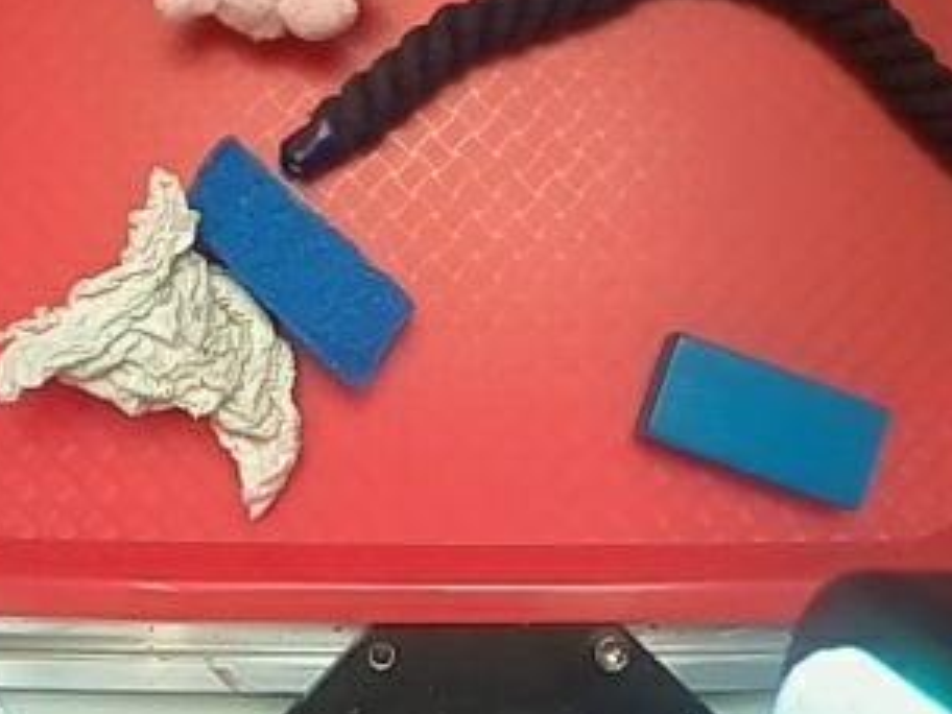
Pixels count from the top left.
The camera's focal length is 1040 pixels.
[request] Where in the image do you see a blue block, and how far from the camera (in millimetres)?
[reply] (762, 421), 278 millimetres
